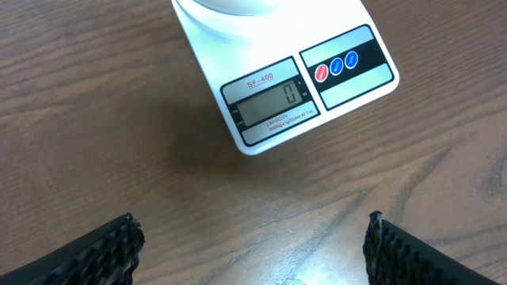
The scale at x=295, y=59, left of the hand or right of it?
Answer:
right
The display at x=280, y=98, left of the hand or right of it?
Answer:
right
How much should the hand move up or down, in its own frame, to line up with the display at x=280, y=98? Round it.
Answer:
up by 1 cm
